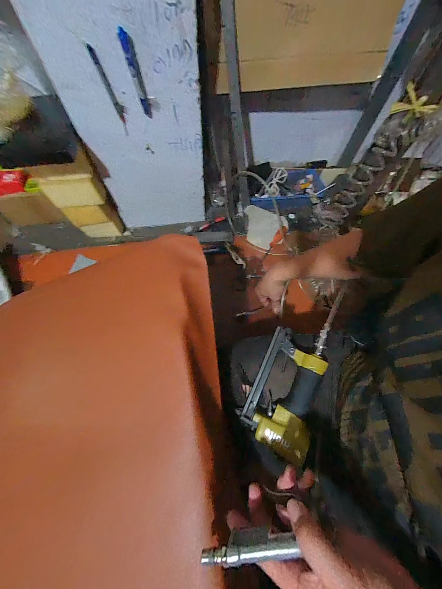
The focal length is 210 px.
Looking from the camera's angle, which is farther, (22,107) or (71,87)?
(22,107)

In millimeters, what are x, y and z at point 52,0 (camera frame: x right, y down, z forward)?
(-292, -510, 361)

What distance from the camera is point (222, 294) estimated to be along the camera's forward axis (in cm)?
71.0

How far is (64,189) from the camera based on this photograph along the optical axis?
0.60m

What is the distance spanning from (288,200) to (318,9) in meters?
0.47

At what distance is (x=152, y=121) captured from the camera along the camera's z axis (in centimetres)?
53.9

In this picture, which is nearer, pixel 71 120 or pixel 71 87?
pixel 71 87

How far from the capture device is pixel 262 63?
1.884 ft

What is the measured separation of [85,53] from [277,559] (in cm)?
83.1

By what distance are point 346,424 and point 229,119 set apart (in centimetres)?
87.1

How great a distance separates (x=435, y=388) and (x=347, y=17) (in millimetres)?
912

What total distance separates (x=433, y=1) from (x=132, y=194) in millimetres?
955

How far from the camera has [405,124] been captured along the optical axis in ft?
1.79

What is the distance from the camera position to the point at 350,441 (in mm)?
278

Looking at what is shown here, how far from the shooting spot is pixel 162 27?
411mm

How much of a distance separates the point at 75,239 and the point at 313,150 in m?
1.02

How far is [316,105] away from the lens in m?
0.73

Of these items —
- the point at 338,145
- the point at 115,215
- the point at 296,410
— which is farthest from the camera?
the point at 338,145

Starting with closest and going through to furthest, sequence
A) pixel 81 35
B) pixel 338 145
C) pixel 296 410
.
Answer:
pixel 296 410 < pixel 81 35 < pixel 338 145

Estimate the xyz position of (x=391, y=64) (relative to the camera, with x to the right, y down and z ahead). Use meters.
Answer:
(0.522, -0.704, 0.636)

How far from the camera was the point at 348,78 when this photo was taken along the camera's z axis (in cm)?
66.4

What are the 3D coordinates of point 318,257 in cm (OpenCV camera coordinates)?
(21.1, -8.0, 44.8)
